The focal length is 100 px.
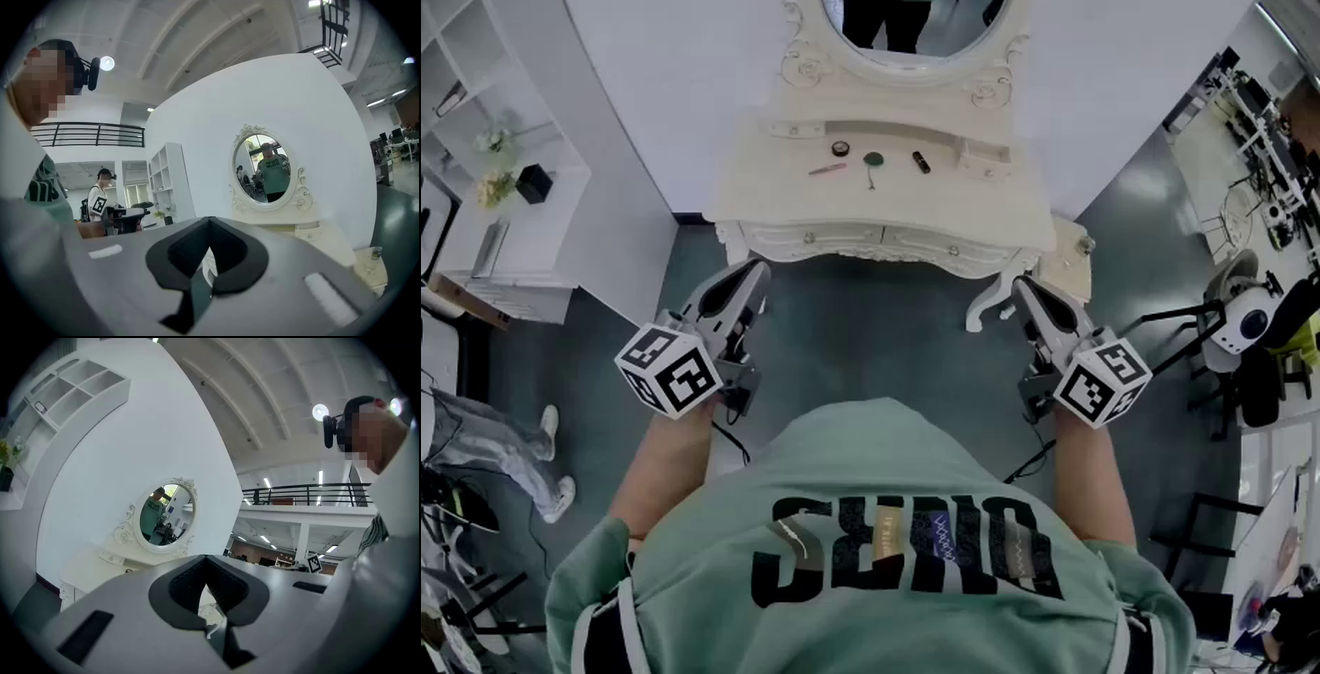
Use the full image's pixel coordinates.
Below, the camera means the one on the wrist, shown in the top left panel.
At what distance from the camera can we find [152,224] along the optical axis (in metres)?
1.206

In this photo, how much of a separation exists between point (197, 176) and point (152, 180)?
971mm

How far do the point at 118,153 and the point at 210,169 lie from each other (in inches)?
109.25

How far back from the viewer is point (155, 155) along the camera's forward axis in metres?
1.509

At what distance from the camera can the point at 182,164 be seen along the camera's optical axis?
4.461ft

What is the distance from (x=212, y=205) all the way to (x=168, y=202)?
2.803 ft

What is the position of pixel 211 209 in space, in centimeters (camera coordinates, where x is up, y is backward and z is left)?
(-45.9, -108.0, -1.8)

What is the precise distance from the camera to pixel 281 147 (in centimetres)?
62.7

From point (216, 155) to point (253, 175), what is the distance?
41.8cm

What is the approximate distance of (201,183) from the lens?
3.827 feet

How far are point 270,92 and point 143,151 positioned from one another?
10.655ft

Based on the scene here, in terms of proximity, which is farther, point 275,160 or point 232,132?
point 232,132

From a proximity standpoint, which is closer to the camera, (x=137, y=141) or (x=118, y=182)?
(x=118, y=182)

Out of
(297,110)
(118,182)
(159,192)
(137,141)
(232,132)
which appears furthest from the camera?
(137,141)

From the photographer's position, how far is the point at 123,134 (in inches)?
104.72

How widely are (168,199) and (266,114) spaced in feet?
5.532

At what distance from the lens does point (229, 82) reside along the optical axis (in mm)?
853

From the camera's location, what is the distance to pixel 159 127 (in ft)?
6.392

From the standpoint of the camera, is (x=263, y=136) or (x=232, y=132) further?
(x=232, y=132)

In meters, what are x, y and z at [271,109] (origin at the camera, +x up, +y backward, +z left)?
(0.451, -0.629, -0.475)

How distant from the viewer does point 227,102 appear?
0.882 metres

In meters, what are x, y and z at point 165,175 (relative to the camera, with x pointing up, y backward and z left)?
(-0.109, -1.359, 0.628)

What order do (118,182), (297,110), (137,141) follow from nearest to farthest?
(297,110), (118,182), (137,141)
